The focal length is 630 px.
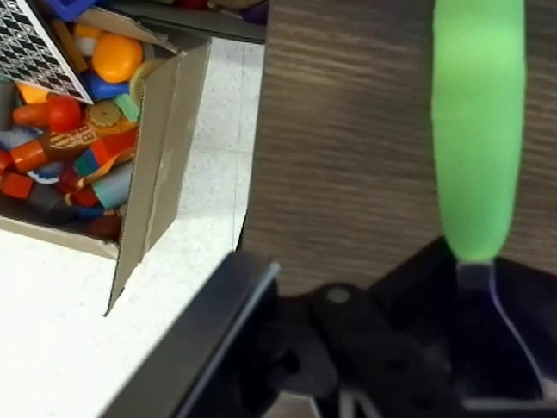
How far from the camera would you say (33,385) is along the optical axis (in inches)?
45.51

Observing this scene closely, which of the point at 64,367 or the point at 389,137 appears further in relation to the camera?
the point at 64,367

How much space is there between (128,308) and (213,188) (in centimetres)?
26.0

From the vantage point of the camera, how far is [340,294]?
0.129 meters

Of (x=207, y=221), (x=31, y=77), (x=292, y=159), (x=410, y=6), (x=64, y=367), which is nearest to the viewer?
(x=410, y=6)

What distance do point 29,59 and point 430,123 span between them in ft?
2.392

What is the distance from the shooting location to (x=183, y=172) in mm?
966

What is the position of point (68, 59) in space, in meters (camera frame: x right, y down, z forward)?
(-0.250, -0.179, 0.781)

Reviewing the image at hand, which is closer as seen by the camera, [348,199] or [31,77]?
[348,199]

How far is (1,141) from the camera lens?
0.933 metres

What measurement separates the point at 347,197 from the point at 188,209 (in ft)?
2.688

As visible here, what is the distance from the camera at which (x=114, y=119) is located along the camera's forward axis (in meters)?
0.889

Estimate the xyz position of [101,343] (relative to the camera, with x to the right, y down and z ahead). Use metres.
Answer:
(-0.294, 0.225, 1.104)

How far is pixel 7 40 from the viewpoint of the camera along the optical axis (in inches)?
30.26

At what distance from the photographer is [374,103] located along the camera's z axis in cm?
18.4

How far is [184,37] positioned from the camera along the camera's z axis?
31.01 inches

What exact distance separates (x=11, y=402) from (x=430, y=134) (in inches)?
46.08

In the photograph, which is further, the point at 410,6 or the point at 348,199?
the point at 348,199

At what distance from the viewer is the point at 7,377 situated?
1159 millimetres

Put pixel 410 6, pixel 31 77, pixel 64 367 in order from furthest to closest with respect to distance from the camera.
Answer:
pixel 64 367
pixel 31 77
pixel 410 6

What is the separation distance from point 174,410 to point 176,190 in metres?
0.874

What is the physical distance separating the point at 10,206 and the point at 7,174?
52 mm

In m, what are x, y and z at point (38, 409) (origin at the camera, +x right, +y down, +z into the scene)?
(-0.418, 0.352, 1.171)
